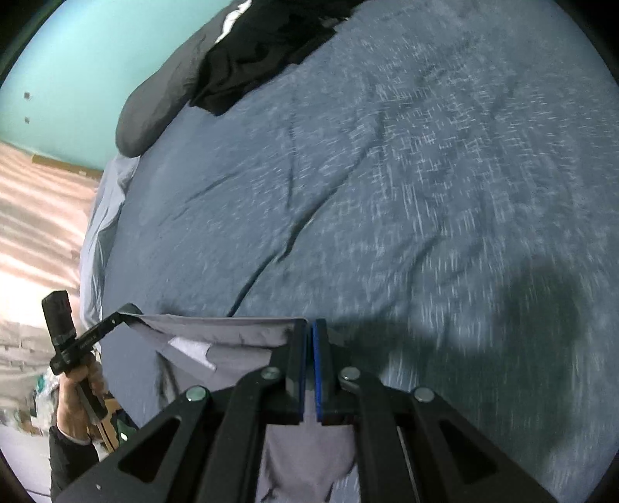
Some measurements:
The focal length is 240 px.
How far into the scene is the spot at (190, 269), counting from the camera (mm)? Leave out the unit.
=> 337
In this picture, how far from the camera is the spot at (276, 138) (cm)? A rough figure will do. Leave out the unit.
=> 29
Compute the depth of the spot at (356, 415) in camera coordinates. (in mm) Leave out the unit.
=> 63
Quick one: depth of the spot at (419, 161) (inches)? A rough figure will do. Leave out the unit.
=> 7
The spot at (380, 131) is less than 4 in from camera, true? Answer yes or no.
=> No
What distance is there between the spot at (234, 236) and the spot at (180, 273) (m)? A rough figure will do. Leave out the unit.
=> 0.15
